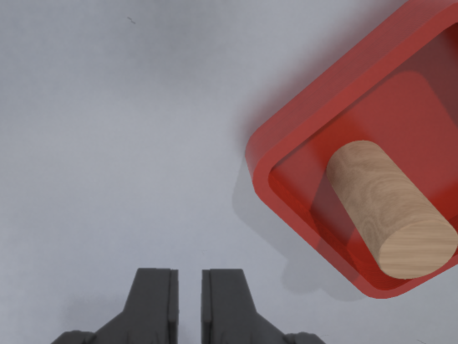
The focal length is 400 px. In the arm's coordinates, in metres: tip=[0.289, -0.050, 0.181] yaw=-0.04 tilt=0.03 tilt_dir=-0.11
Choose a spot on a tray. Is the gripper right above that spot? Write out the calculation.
Tray: pixel (379, 117)
Where the gripper would land: (185, 125)
Gap right in the picture: about 0.102 m
Gap up in the picture: about 0.005 m
Picture right, in the arm's axes = (cos(yaw), sin(yaw)) = (cos(-0.04), sin(-0.04)) = (0.999, -0.040)
Picture up, in the arm's axes = (-sin(yaw), cos(yaw)) = (0.040, 0.999)
Move = gap right * picture right + gap up * picture up = 0.102 * (0.999, -0.040) + 0.005 * (0.040, 0.999) = (0.102, 0.001) m
Goal = tip + move = (0.289, -0.050) + (0.102, 0.001) = (0.391, -0.049) m
Distance to move = sqrt(0.102^2 + 0.001^2) = 0.102 m
Lined up (within 0.02 m)? 0.102 >= 0.02, so no
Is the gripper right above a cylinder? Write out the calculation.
Cylinder: pixel (390, 212)
Where the gripper would land: (185, 125)
Gap right in the picture: about 0.085 m
Gap up in the picture: about -0.012 m
Picture right, in the arm's axes = (cos(yaw), sin(yaw)) = (cos(-0.04), sin(-0.04)) = (0.999, -0.040)
Picture up, in the arm's axes = (-sin(yaw), cos(yaw)) = (0.040, 0.999)
Move = gap right * picture right + gap up * picture up = 0.085 * (0.999, -0.040) + (-0.012) * (0.040, 0.999) = (0.084, -0.015) m
Goal = tip + move = (0.289, -0.050) + (0.084, -0.015) = (0.373, -0.065) m
Distance to move = sqrt(0.084^2 + (-0.015)^2) = 0.085 m
Lined up (within 0.02 m)? 0.085 >= 0.02, so no
